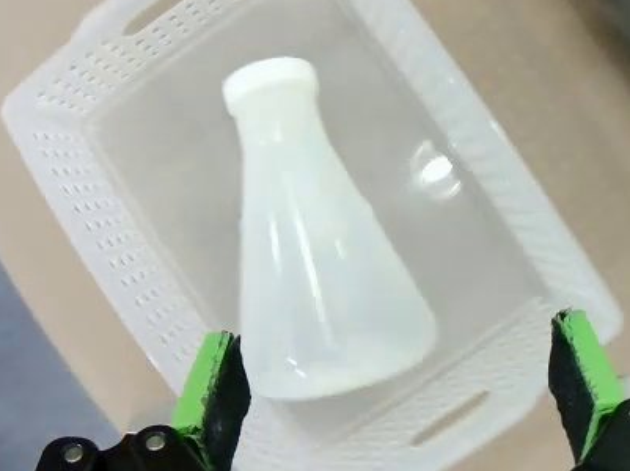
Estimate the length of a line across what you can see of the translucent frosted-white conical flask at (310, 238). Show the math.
True size ≈ 16.8 cm
Opposite edges: (261, 62), (352, 389)
Size in the image = √((352 - 261)² + (389 - 62)²) = 339 px
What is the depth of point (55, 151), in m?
0.288
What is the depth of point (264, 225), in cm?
27.2
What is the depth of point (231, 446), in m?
0.118
